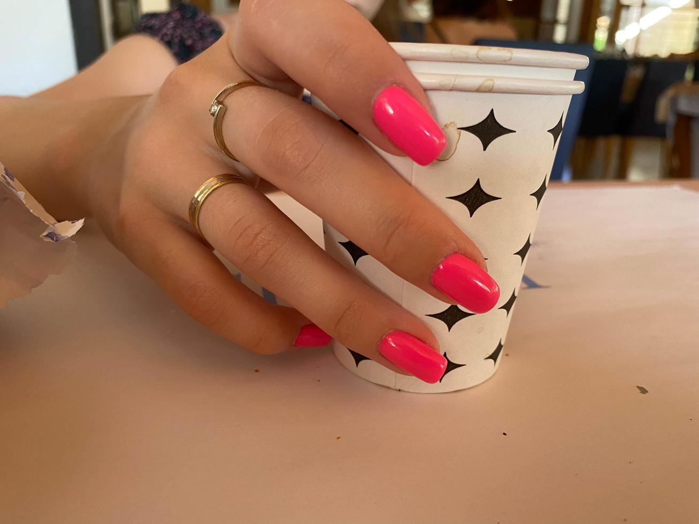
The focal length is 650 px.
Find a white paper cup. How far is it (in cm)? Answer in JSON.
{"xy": [475, 191], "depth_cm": 16.1}
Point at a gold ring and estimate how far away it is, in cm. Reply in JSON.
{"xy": [221, 111], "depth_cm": 17.7}
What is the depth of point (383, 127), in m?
0.148
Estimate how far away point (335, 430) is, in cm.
16.3
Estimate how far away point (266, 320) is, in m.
0.188
